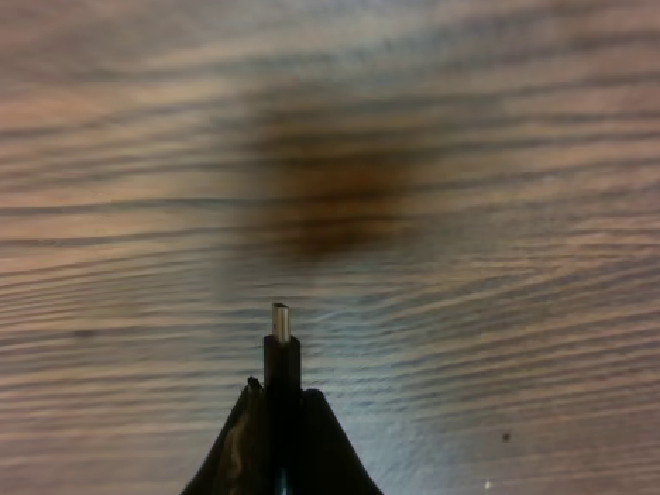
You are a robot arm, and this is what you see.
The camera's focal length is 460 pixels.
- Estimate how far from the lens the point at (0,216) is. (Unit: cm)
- 12.5cm
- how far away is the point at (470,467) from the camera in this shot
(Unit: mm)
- 146mm
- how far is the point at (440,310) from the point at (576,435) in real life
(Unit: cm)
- 5.8cm
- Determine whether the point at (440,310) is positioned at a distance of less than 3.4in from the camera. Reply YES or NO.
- NO
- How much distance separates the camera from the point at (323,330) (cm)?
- 13.4cm
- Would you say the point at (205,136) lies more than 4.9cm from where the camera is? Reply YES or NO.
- YES
